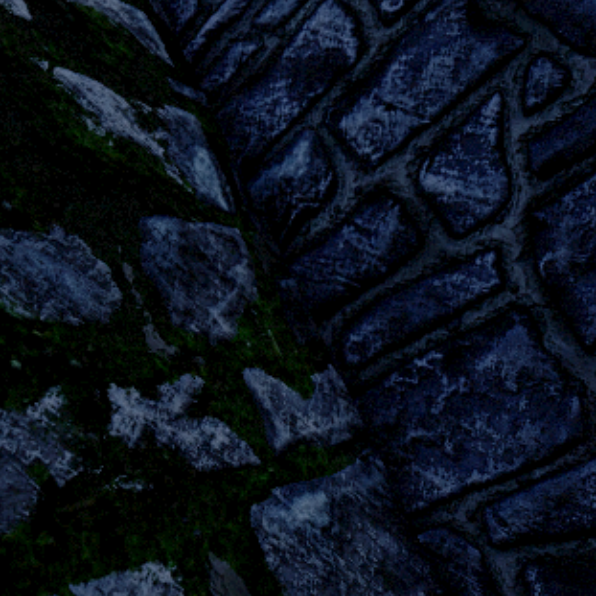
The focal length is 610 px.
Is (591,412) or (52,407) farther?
(591,412)

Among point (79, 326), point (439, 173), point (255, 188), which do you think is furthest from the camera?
point (255, 188)

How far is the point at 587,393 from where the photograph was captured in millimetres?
1964

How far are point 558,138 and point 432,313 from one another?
2.34ft

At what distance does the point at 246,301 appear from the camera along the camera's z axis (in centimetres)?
229

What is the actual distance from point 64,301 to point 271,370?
30.8 inches

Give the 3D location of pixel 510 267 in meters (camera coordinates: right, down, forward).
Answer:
(0.73, -0.10, 2.13)

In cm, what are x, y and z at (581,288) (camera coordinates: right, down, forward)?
(92, -2, 200)

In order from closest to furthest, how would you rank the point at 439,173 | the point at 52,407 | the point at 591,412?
the point at 52,407, the point at 591,412, the point at 439,173

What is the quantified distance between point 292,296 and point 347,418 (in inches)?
22.3

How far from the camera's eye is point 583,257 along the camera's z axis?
6.56 feet

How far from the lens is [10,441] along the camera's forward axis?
4.29 ft

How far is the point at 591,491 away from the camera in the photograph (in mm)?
1936

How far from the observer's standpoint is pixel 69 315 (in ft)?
5.36

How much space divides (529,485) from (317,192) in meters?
1.41

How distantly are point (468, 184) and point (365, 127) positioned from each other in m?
0.51

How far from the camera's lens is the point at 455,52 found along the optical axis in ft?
7.54

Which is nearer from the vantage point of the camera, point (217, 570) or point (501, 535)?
point (217, 570)

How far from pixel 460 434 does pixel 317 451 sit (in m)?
0.53

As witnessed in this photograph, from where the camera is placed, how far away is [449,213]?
2.27 metres

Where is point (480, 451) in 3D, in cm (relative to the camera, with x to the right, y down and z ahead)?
(65, 56, 215)

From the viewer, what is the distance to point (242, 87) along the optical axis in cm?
288

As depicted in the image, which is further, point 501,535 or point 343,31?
point 343,31
